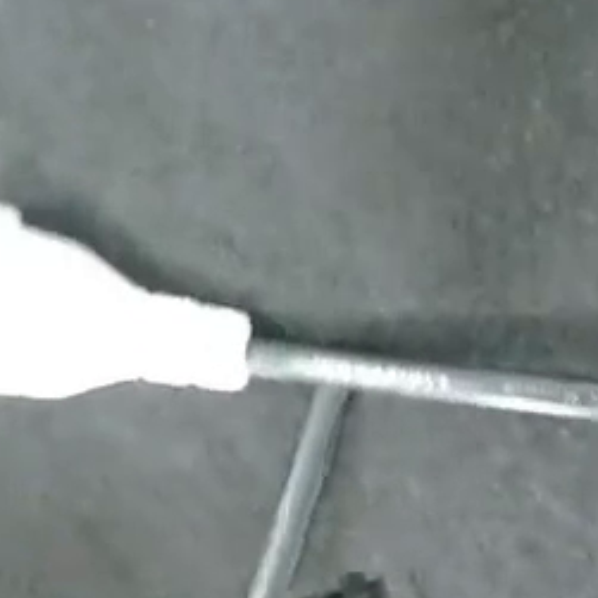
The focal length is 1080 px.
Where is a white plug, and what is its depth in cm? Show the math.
Location: (51, 327)
Opposite edges: (51, 234), (51, 399)
Apparent size = 399 − 234 = 165 px
Actual size ≈ 2.4 cm
Depth = focal length × actual size ÷ apparent size = 1080 × 2.4 ÷ 165 = 15.7 cm
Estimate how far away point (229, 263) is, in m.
0.15
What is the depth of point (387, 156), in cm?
14.4
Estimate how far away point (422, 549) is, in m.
0.17
